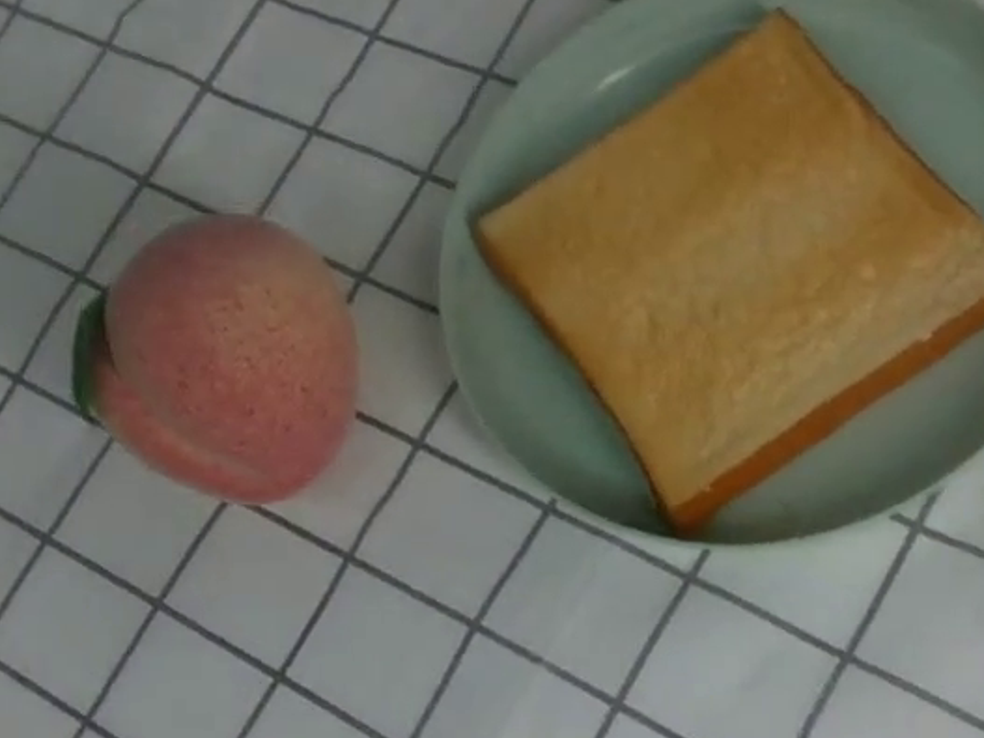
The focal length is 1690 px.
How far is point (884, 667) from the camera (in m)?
0.438
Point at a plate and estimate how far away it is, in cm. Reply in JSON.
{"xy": [927, 55], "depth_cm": 49.4}
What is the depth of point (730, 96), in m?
0.499
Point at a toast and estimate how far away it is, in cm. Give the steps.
Location: (753, 266)
Endpoints: (585, 377), (909, 148)
Apparent size = sqrt((909 - 585)**2 + (377 - 148)**2) = 397 px
Actual size ~ 11.0 cm
Depth = focal length * actual size / apparent size = 1690 * 11.0 / 397 = 46.8 cm
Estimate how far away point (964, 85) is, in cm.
48.6
